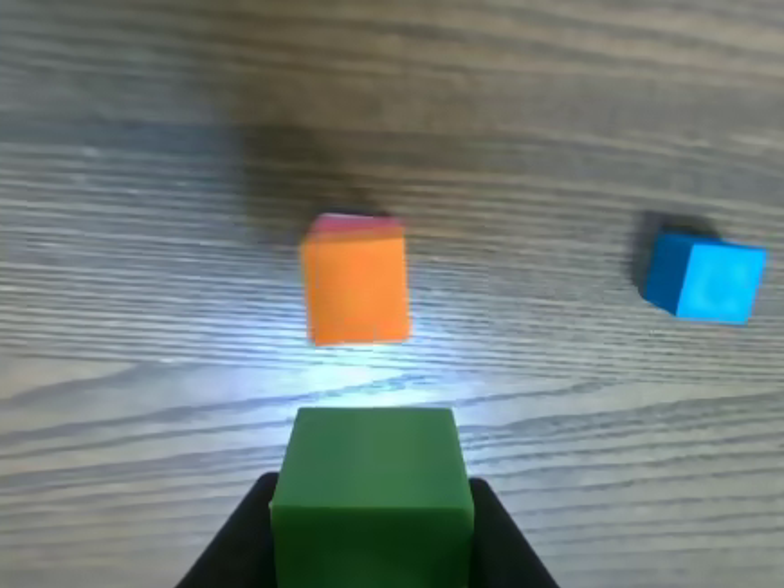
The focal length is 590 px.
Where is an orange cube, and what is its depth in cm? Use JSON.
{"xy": [357, 285], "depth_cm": 16.7}
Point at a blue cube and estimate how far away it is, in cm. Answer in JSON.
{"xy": [701, 276], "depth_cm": 19.9}
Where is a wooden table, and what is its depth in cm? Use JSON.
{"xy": [15, 363], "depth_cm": 23.3}
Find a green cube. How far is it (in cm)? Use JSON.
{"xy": [370, 496], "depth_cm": 7.8}
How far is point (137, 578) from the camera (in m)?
0.261
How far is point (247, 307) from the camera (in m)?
0.227
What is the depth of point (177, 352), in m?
0.232
